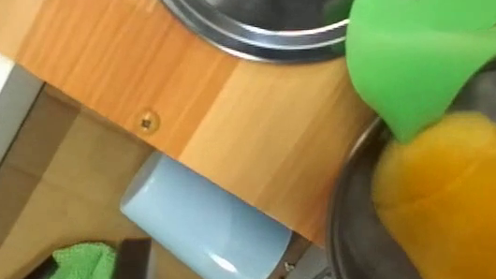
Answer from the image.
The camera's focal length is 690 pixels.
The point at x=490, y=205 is 4.2 cm above the counter.
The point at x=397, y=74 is 2.5 cm above the counter.
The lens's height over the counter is 21.2 cm.
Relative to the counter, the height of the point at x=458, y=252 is 4.2 cm.
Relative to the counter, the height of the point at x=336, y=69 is 0.0 cm.
